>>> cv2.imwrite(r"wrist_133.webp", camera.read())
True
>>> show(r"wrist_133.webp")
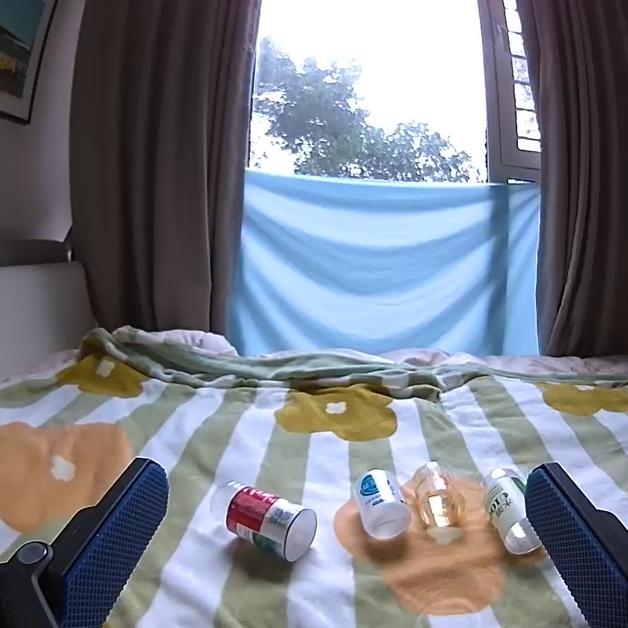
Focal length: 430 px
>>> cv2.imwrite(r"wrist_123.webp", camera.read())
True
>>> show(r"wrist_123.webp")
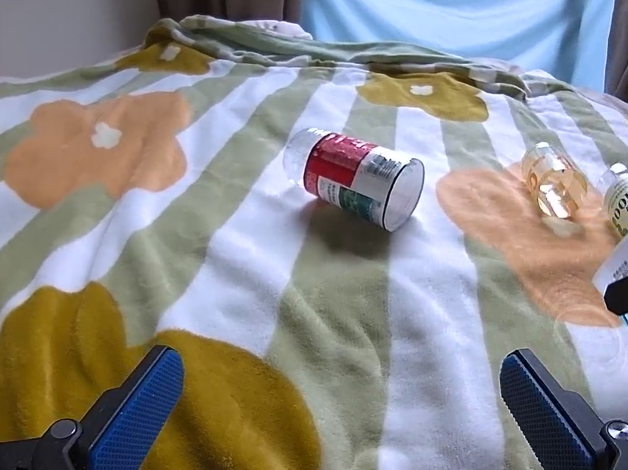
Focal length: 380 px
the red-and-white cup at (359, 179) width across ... 6.3 cm.
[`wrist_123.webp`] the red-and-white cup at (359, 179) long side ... 13.8 cm.
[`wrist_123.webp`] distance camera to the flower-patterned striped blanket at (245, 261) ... 27.3 cm.
